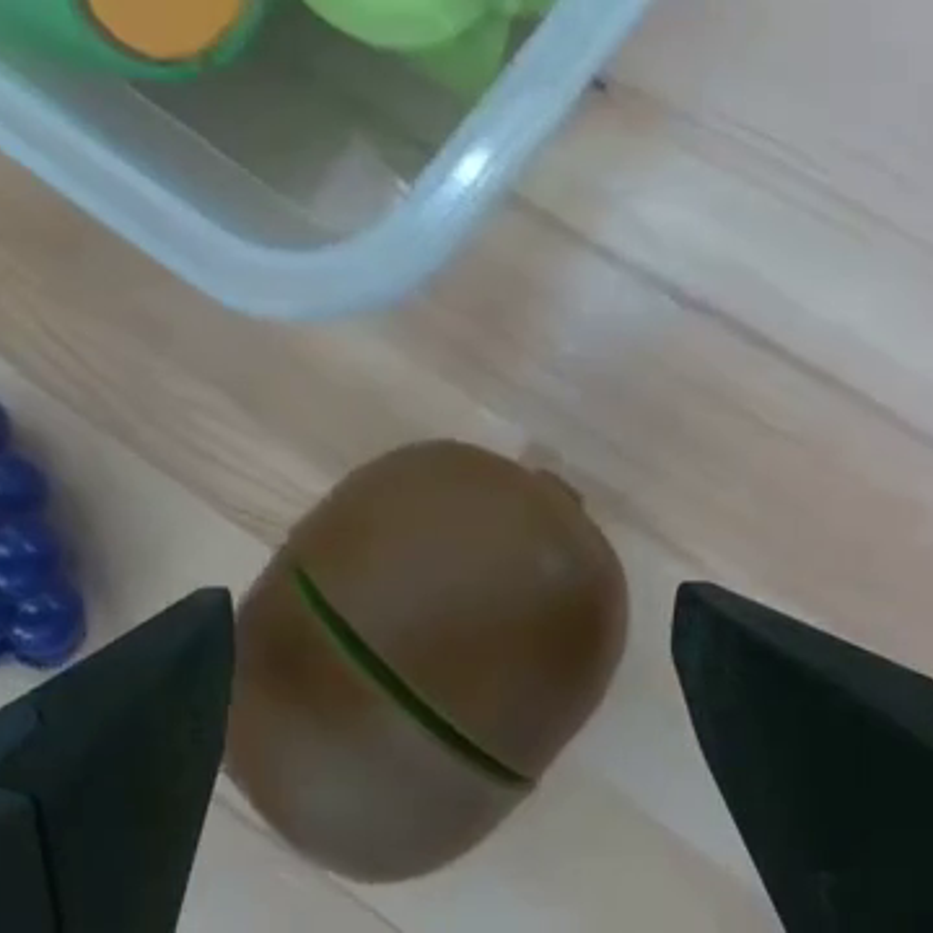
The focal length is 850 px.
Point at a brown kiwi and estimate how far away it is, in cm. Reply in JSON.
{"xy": [439, 659], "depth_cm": 10.8}
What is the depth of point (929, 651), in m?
0.139
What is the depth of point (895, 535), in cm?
14.0
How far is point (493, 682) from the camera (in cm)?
10.9
